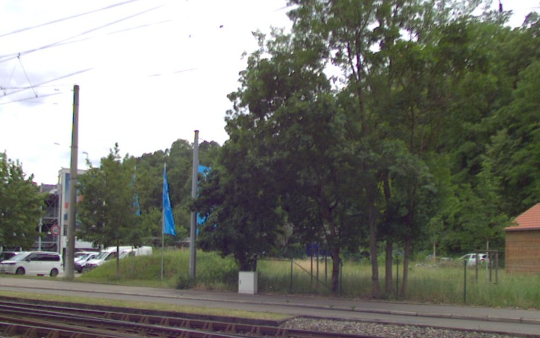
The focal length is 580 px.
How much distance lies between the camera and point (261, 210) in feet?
90.6

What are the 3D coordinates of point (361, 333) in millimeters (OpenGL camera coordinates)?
(1947, -3424, -12364)

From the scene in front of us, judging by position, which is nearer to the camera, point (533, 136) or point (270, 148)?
point (270, 148)

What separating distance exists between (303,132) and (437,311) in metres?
7.42

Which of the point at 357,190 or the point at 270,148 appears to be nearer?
the point at 270,148

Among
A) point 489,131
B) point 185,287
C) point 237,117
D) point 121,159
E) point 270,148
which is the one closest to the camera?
point 270,148

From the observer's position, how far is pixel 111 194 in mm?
34305

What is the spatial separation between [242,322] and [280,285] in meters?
14.3

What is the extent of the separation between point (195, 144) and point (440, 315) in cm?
1486

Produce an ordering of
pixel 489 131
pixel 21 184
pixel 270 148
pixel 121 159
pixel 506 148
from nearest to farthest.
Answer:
pixel 270 148 → pixel 121 159 → pixel 21 184 → pixel 506 148 → pixel 489 131

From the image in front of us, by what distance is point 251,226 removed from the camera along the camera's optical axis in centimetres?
2809

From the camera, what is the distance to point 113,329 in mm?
12069

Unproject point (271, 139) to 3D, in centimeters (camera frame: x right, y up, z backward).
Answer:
(1, 109, -2286)

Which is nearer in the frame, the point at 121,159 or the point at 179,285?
the point at 179,285

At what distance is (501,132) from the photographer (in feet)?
193

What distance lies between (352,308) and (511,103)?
55.7 m

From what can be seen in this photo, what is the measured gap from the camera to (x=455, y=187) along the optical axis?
2362 centimetres

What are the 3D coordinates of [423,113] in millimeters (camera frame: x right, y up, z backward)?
(5648, 1968, -22558)

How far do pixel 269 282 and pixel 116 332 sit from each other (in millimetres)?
16474

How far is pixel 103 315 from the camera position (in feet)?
50.1

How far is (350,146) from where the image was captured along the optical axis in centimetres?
2033

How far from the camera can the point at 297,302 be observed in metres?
22.6

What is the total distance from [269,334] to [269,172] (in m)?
9.53
